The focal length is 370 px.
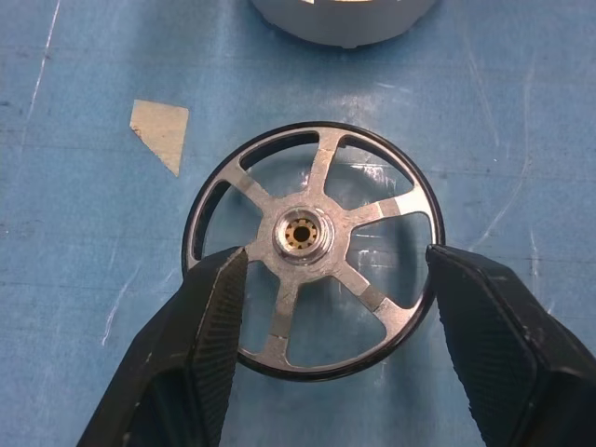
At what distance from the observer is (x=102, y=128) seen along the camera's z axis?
0.501 feet

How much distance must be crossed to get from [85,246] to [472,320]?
0.139 meters

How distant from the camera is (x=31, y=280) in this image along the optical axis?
143mm

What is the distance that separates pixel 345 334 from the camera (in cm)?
12.8

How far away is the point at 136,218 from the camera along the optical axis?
0.145 m

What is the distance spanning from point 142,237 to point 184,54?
81 mm

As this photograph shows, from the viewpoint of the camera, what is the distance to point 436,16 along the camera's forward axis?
15.5 cm

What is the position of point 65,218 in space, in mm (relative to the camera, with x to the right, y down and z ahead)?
(-93, -4, 147)

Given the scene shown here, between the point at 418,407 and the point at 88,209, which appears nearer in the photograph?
the point at 418,407

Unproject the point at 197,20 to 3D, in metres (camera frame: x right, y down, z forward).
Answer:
(-0.043, -0.091, 0.159)

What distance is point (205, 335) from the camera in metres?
0.067

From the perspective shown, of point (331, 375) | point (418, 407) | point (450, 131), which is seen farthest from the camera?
point (450, 131)

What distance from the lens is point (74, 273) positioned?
0.143 metres

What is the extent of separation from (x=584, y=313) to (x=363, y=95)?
0.383ft

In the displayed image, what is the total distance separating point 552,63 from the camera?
152mm

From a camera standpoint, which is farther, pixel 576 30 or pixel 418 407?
pixel 576 30

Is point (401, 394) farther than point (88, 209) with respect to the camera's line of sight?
No

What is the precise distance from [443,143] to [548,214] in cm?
4.8

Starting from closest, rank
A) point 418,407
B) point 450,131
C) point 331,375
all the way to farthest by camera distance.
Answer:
point 331,375, point 418,407, point 450,131

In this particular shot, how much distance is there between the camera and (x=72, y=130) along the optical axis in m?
0.153

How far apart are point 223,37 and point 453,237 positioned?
0.126m

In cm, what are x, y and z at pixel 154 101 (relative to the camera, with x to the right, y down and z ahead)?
(-6.0, -5.3, 15.4)

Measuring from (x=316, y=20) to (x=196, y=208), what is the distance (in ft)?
0.260
